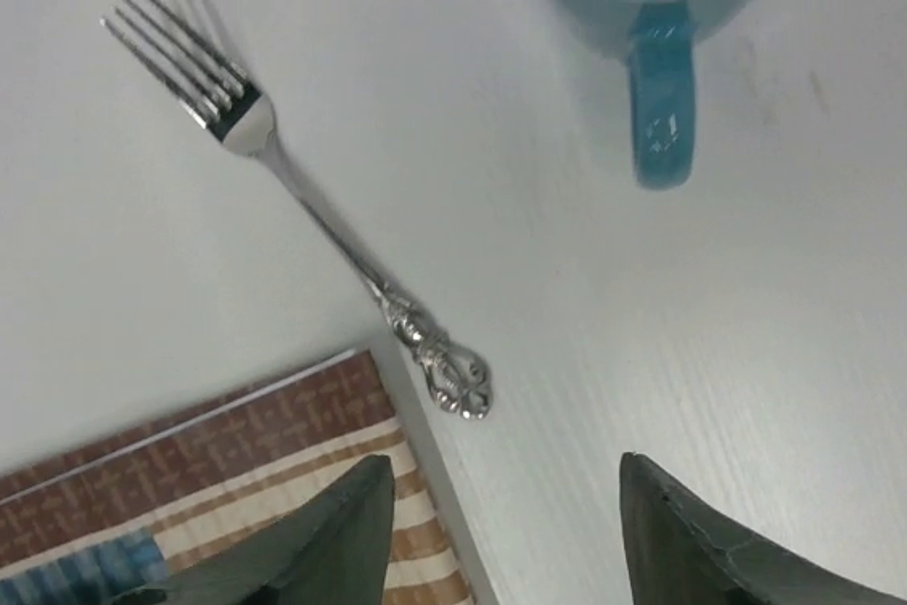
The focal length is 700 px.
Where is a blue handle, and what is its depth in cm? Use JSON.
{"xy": [663, 52], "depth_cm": 17.7}
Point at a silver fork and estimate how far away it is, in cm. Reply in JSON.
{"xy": [205, 79], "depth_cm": 27.6}
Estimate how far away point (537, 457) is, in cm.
28.5
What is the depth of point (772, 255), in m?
0.261
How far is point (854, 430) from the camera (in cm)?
26.7
